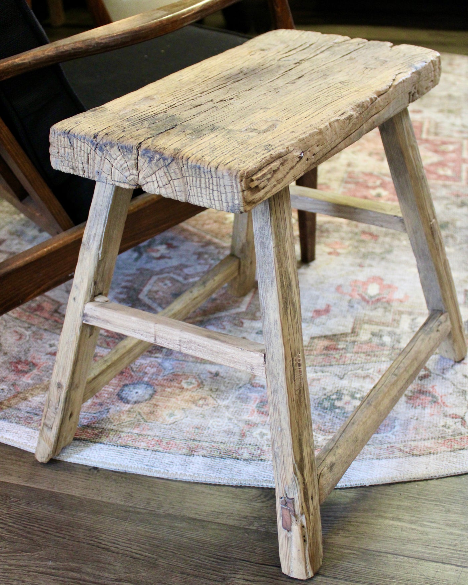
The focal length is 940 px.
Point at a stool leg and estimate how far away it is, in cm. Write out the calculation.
Location: (287, 389)
Endpoints: (272, 196), (302, 576)
Apparent size = sqrt((302 - 272)^2 + (576 - 196)^2) = 381 px
Physical size ≈ 40.6 cm
Depth = focal length * physical size / apparent size = 940 * 40.6 / 381 = 100.2 cm
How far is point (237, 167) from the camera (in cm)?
88.8
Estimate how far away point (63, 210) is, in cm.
126.2
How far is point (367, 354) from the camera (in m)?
1.383
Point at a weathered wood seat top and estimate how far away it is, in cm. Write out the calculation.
Location: (246, 118)
Endpoints: (56, 168), (439, 65)
Apparent size = sqrt((439 - 56)^2 + (168 - 65)^2) = 397 px
Physical size ≈ 42.4 cm
Depth = focal length * physical size / apparent size = 940 * 42.4 / 397 = 100.4 cm
